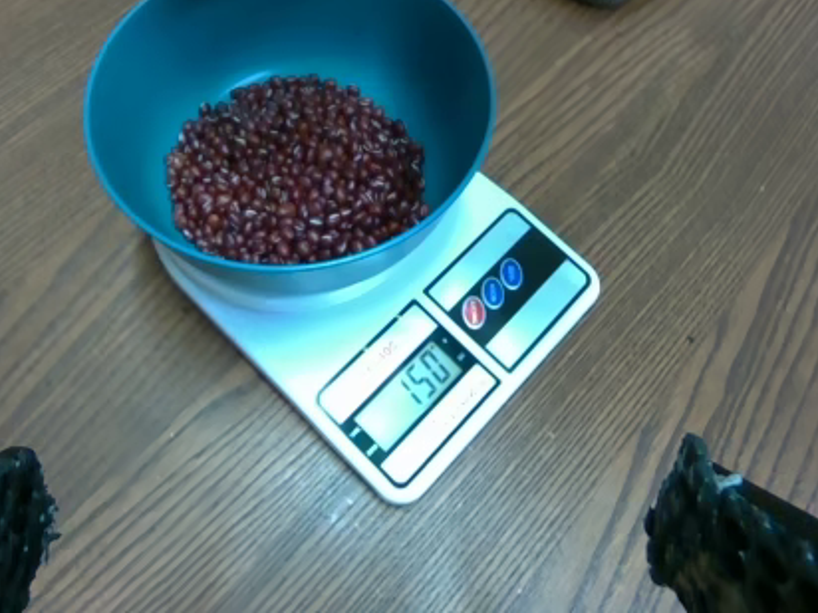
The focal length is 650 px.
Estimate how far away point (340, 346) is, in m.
0.30
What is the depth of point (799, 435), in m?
0.30
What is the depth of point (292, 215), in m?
0.28
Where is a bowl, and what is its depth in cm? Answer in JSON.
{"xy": [278, 10], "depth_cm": 32.0}
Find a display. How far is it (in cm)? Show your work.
Position in the image: (429, 373)
Edges: (370, 435), (447, 355)
Span in the image = √((447 - 370)² + (435 - 355)²) = 111 px
Actual span ≈ 5.1 cm
Depth = focal length × actual span / span in the image = 650 × 5.1 / 111 = 29.9 cm
